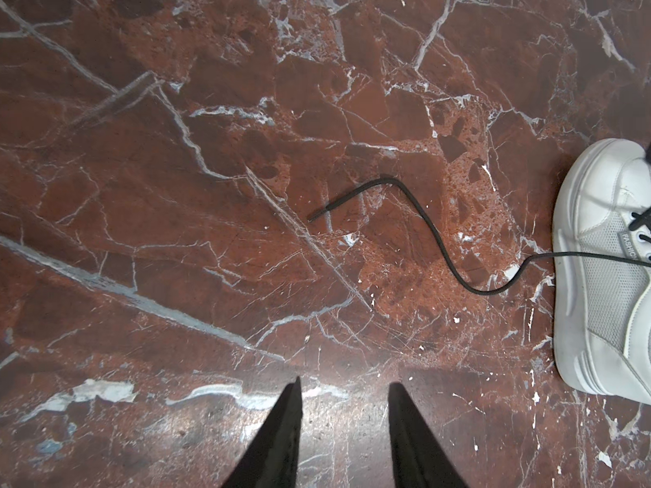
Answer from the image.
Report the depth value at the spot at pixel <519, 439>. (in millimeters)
260 millimeters
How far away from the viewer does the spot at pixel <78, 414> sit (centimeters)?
18 centimeters
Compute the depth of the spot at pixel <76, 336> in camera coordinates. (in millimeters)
178 millimeters
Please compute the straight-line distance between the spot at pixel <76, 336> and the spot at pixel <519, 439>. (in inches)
15 inches
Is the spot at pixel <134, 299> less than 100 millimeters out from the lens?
no
